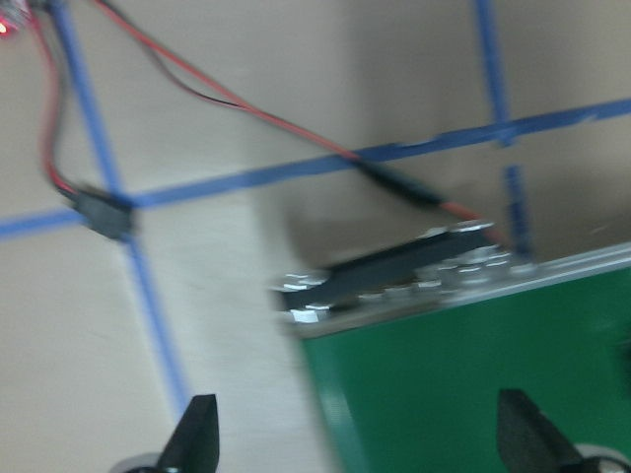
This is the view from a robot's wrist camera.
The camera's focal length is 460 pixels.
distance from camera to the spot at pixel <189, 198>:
27.9 cm
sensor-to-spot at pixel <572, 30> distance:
27.0 cm
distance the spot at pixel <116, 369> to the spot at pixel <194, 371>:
5.0 cm
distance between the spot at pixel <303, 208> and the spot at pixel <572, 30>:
19.2 cm
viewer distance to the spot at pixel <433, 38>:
26.8 cm
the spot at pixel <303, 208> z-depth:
28.2 cm
